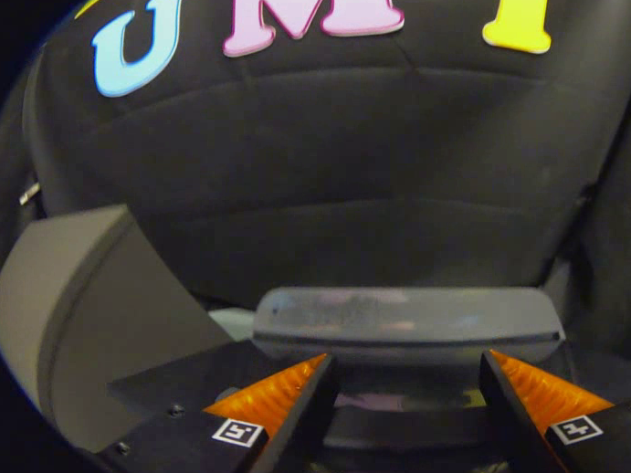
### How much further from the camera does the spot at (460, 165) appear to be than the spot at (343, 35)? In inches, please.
5.3 inches

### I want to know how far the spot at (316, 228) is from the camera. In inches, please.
26.0 inches

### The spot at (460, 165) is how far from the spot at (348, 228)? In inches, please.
11.1 inches

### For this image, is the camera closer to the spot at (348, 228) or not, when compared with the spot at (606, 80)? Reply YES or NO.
NO

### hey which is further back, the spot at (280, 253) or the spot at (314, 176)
the spot at (280, 253)

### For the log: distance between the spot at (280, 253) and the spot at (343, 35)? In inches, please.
21.7 inches

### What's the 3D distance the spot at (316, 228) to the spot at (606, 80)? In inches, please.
27.5 inches

